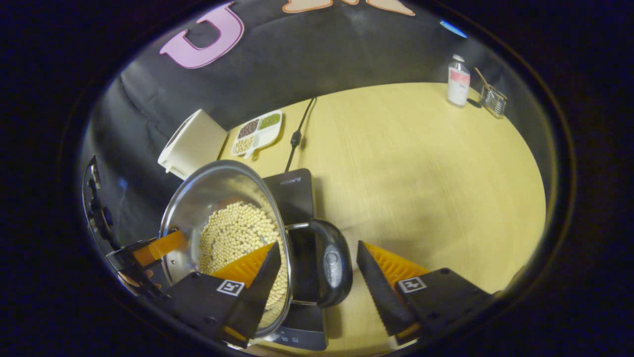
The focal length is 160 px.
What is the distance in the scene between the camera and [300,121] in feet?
1.22

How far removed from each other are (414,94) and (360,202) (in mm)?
371

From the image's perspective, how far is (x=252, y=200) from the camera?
0.20m

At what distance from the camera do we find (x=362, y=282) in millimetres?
170

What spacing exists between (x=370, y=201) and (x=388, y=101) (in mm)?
294

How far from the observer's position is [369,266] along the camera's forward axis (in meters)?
0.11

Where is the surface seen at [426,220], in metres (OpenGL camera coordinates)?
(0.156, -0.063, -0.184)

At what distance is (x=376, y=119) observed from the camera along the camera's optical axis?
0.30 meters

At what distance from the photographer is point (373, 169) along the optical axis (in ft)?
0.82

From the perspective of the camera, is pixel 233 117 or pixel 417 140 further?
pixel 233 117

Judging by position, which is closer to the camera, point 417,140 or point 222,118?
point 417,140

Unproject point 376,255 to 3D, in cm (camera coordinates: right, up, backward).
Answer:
(5.0, -7.1, -11.6)

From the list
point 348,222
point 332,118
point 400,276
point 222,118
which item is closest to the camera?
point 400,276

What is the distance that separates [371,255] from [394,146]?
22.3 cm

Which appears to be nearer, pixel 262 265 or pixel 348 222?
pixel 262 265

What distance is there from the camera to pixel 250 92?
371 mm

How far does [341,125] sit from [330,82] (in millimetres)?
180

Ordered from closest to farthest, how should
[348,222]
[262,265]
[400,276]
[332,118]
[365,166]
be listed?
[400,276]
[262,265]
[348,222]
[365,166]
[332,118]

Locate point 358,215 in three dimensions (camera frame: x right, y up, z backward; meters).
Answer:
(0.061, -0.055, -0.224)

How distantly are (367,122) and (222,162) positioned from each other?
28.8 cm

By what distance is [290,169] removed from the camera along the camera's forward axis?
0.31 m

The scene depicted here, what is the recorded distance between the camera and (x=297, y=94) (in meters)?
0.40

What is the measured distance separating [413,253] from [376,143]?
0.22 metres
